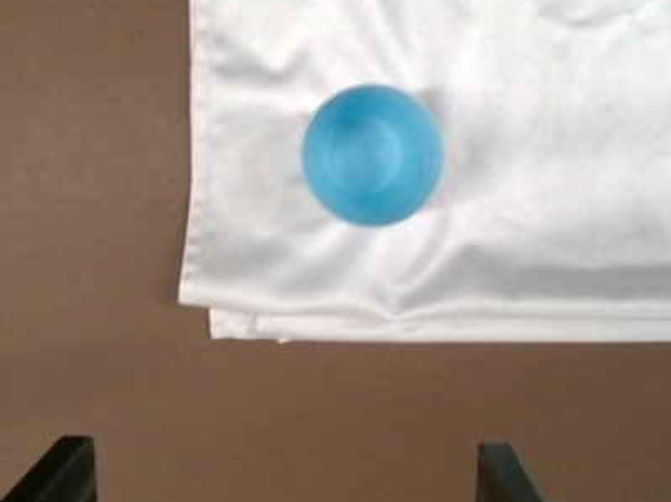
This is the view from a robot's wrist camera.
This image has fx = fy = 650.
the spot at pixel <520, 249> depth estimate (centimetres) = 43.0
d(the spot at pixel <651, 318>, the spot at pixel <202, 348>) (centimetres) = 30.1
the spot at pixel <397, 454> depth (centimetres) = 45.6
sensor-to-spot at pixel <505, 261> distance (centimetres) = 43.0
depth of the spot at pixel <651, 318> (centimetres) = 43.6
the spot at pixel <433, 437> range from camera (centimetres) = 45.4
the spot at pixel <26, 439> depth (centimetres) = 44.9
